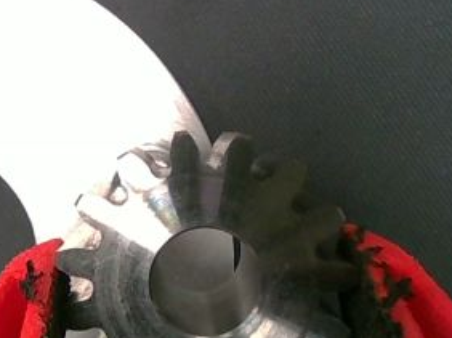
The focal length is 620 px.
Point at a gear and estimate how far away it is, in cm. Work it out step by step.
Pixel: (212, 317)
Edges: (70, 307), (336, 256)
Size in pixels = √((336 - 70)² + (307 - 256)²) = 271 px
Actual size ≈ 3.8 cm
Distance from the camera = focal length × actual size / size in pixels = 620 × 3.8 / 271 = 8.7 cm
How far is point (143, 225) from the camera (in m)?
0.08
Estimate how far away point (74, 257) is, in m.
0.09
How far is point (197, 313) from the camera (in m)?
0.09
